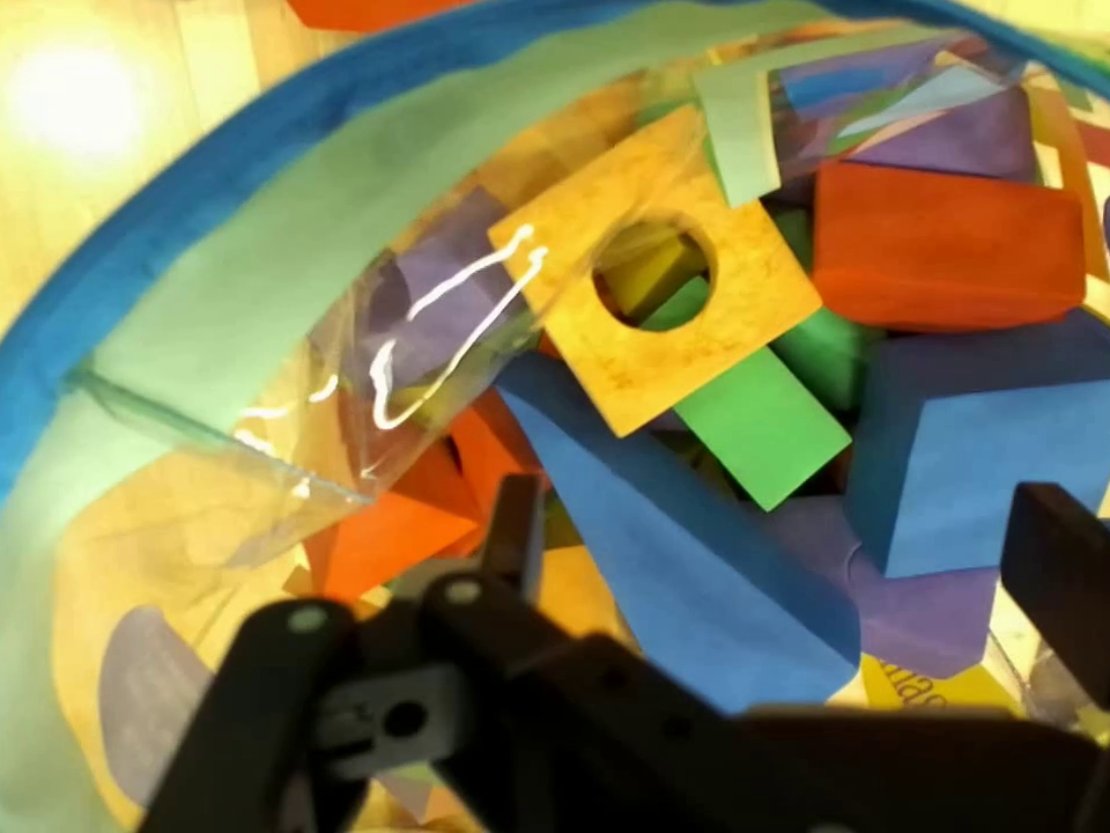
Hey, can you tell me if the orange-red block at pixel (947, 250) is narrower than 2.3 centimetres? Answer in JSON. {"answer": false}
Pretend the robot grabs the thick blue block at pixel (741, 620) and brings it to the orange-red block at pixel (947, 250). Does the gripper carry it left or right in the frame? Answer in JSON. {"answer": "right"}
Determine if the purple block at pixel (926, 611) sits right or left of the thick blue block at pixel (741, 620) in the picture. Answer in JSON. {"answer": "right"}
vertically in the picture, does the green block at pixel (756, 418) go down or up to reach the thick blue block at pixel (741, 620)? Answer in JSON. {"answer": "down"}
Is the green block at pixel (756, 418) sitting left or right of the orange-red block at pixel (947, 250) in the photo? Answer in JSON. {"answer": "left"}
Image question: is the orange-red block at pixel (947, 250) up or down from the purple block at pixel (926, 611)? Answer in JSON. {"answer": "up"}
